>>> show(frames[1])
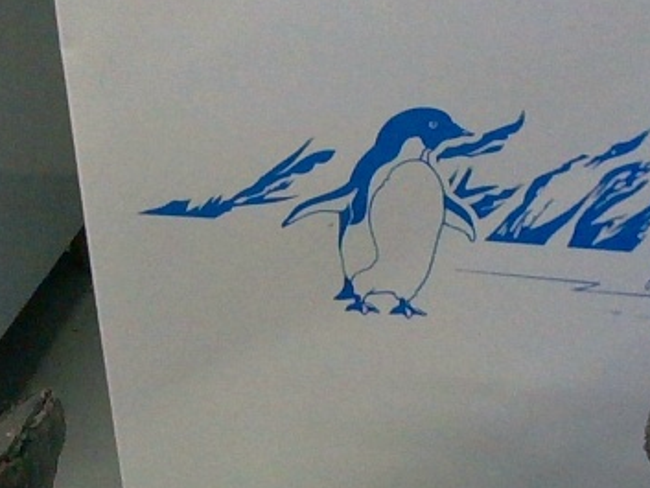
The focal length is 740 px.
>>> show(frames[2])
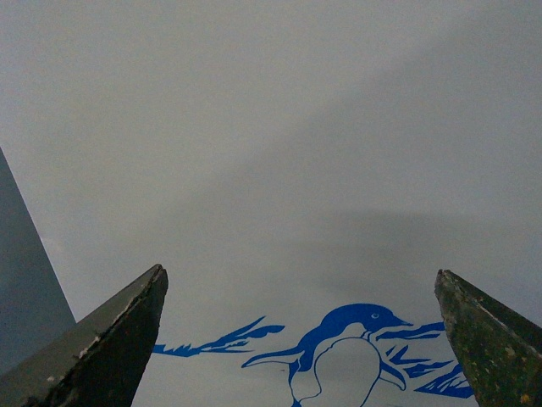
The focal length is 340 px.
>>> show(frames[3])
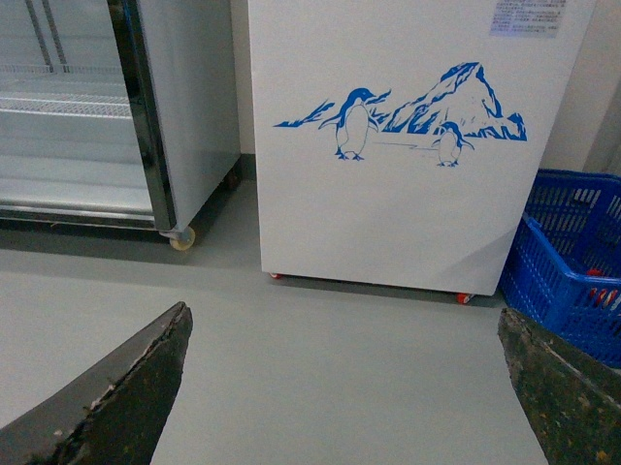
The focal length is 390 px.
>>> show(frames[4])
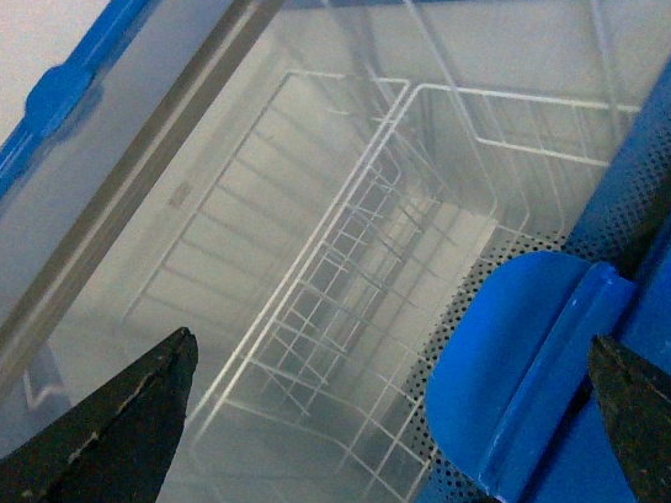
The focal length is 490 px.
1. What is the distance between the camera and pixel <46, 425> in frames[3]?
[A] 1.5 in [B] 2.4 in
[B] 2.4 in
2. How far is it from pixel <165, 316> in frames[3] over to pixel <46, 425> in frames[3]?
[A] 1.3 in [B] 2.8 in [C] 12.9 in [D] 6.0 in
[A] 1.3 in
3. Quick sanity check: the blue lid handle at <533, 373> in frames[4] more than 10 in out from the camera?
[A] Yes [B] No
[B] No
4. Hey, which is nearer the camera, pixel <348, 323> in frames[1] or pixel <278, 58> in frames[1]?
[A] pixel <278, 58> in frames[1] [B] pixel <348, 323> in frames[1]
[A] pixel <278, 58> in frames[1]
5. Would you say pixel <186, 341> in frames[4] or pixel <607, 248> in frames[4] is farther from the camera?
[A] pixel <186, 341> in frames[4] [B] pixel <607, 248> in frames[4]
[B] pixel <607, 248> in frames[4]
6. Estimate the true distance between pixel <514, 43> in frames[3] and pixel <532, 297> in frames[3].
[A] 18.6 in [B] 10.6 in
[A] 18.6 in
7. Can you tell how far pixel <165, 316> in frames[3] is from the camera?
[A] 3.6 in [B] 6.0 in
[A] 3.6 in
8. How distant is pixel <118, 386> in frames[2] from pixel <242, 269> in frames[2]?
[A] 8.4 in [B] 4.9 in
[B] 4.9 in
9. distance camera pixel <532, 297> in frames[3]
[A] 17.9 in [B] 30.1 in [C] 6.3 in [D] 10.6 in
[B] 30.1 in
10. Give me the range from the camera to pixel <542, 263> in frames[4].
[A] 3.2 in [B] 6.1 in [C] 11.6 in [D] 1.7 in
[B] 6.1 in
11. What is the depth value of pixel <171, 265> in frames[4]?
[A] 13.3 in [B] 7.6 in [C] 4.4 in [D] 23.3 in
[D] 23.3 in
